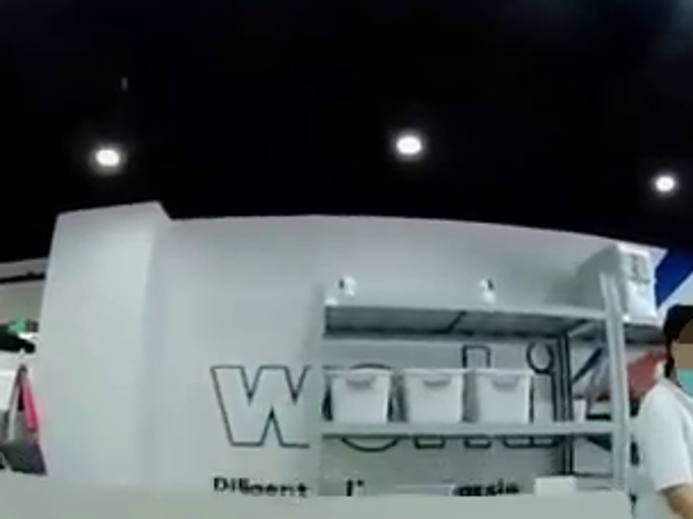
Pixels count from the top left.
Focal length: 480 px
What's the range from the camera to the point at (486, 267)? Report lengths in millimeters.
That's 2960 mm.
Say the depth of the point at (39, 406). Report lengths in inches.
Its depth is about 86.7 in.
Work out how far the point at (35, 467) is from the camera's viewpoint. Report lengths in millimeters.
1994 mm from the camera.
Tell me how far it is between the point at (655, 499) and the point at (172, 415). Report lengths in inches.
Roughly 93.7 in.
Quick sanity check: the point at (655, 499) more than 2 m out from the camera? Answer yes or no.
No.
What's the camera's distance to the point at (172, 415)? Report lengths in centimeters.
Maybe 246.8 cm.
